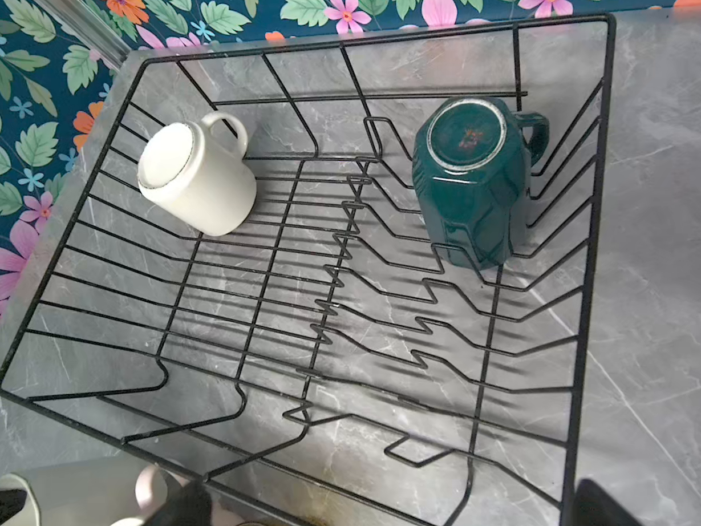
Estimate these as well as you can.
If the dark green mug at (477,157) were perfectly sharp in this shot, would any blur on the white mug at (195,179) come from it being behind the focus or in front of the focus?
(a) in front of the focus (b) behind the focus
(b) behind the focus
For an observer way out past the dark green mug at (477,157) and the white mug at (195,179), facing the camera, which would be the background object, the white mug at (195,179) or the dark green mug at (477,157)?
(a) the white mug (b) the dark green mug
(b) the dark green mug
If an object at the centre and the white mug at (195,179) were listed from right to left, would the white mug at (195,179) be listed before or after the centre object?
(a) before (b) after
(b) after
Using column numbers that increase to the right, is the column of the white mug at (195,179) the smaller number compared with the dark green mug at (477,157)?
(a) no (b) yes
(b) yes
